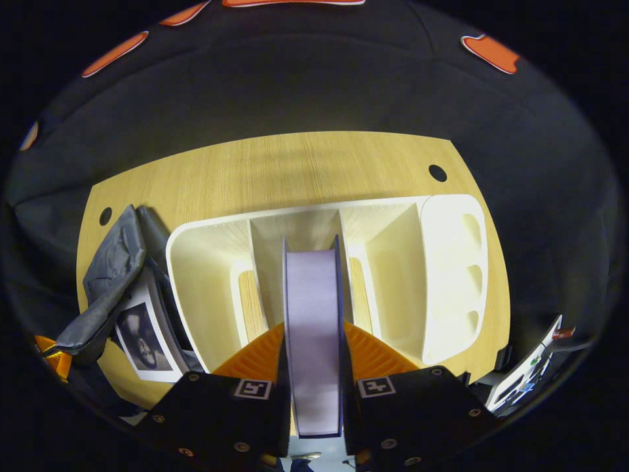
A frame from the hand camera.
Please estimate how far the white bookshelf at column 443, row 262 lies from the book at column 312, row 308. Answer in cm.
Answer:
~15.1cm
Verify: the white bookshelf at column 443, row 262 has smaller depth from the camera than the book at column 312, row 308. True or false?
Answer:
false
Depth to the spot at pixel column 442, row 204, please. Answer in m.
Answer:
~0.186m
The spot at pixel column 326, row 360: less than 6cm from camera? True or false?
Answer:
false
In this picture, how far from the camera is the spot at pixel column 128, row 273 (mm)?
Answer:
~227mm
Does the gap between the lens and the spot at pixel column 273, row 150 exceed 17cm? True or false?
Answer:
true
